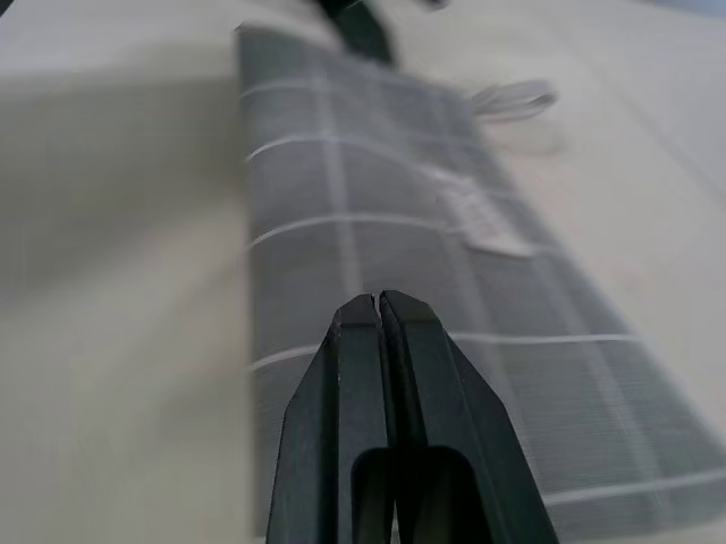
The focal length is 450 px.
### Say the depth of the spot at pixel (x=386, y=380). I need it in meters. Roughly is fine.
0.07 m

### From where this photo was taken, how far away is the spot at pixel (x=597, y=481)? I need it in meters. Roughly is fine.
0.11 m

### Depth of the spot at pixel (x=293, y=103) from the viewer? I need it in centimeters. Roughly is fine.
18 cm

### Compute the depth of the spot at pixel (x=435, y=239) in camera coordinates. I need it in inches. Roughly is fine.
6 in

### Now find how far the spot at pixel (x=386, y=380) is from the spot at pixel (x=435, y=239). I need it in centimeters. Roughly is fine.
9 cm

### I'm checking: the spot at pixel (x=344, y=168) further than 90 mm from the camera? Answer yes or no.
Yes

